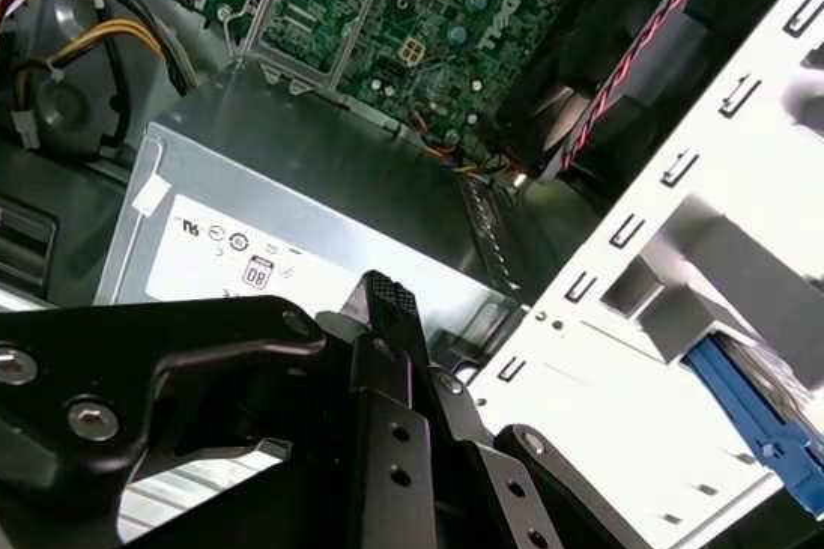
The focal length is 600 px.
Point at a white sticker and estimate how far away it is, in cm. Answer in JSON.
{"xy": [154, 188], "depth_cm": 19.9}
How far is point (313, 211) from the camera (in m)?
0.200
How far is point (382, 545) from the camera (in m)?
0.069
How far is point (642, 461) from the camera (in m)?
0.462
